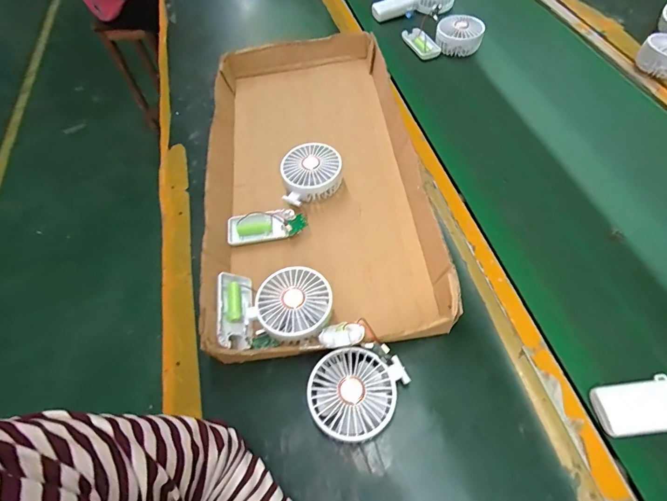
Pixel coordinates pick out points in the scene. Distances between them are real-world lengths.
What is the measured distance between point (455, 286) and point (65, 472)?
1.151 ft

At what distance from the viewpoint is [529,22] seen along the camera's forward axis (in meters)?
0.780

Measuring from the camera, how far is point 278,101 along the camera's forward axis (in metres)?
0.686

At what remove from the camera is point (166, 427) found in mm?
283

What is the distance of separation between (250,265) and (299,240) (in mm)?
74

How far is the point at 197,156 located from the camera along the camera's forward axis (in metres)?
0.617

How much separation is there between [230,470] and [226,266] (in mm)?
248

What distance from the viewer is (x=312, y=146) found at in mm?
542

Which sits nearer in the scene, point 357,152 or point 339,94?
point 357,152

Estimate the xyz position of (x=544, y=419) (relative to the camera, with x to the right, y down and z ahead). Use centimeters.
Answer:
(21.1, 16.9, 36.8)

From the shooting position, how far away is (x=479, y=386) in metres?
0.393

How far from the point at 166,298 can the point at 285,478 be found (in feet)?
0.867

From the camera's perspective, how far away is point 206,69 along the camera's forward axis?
2.586 ft

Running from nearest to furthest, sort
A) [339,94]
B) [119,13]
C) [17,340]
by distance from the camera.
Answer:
[339,94] → [119,13] → [17,340]

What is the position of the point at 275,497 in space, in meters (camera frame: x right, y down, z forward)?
(-0.051, 0.218, 0.323)

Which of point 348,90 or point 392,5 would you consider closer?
point 348,90

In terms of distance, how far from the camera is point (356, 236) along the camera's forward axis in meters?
0.504

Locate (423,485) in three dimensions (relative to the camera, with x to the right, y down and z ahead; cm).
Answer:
(8.7, 22.7, 35.4)

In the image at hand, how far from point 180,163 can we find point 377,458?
0.522m

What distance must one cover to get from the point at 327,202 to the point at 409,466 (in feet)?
1.132

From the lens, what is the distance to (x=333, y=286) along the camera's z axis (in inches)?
18.85

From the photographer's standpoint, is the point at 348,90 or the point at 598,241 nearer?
the point at 598,241

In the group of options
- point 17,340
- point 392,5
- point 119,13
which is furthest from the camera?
point 17,340
